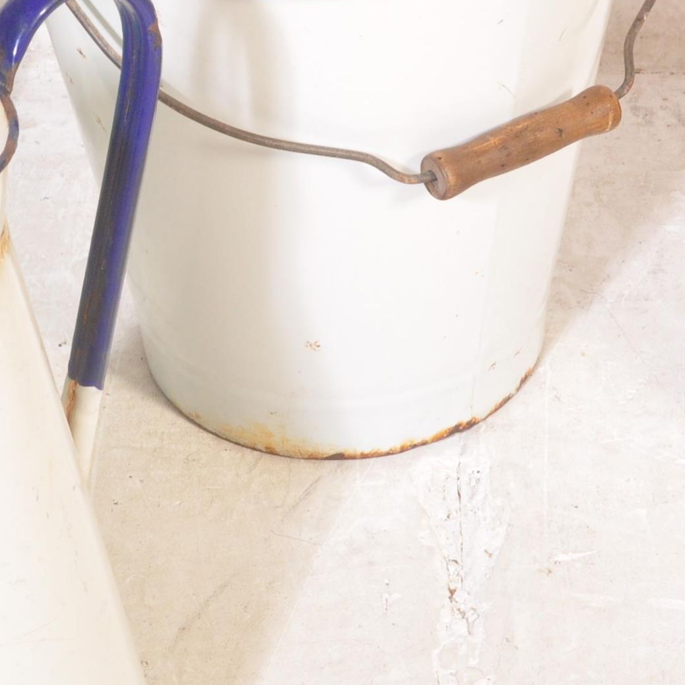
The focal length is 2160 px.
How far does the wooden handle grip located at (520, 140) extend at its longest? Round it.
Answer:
9 centimetres
